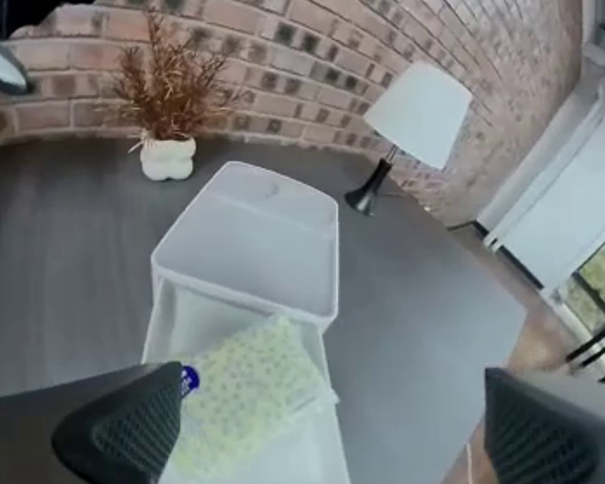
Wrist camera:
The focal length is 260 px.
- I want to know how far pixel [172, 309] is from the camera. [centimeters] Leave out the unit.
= 26.7
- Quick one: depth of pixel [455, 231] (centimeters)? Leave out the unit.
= 282.9
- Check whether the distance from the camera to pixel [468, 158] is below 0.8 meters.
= no
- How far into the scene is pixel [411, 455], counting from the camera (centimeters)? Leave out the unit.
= 24.7
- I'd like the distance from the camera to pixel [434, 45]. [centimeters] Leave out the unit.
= 74.7
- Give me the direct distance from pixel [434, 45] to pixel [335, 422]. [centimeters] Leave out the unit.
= 112.4
